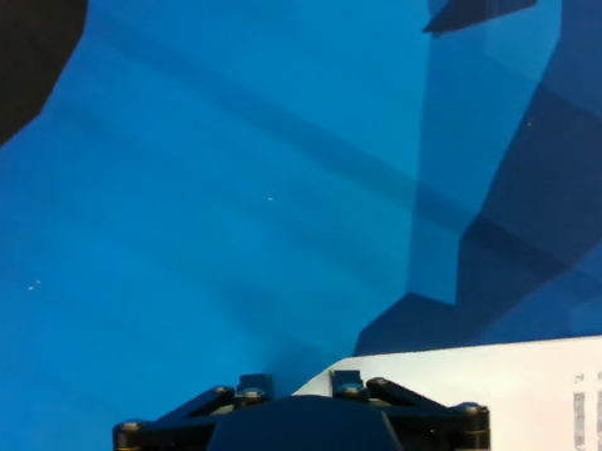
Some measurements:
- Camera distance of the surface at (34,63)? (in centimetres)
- About 26.3 cm.
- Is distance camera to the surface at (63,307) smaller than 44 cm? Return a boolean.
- True
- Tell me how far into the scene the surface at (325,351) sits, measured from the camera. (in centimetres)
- About 27.5 cm.
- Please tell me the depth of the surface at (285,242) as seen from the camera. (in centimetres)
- About 27.0 cm.
